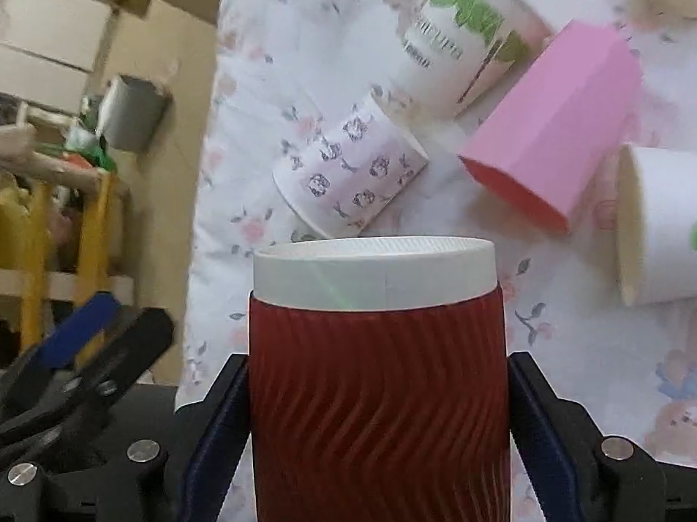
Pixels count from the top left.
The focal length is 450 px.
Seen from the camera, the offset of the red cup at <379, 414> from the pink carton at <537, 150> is 6.7 centimeters left, 7.3 centimeters down and 9.9 centimeters back.
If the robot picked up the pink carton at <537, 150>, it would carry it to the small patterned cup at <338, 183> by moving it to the left in the frame.
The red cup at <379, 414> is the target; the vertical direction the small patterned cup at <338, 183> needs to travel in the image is down.
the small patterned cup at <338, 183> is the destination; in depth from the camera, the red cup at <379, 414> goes farther
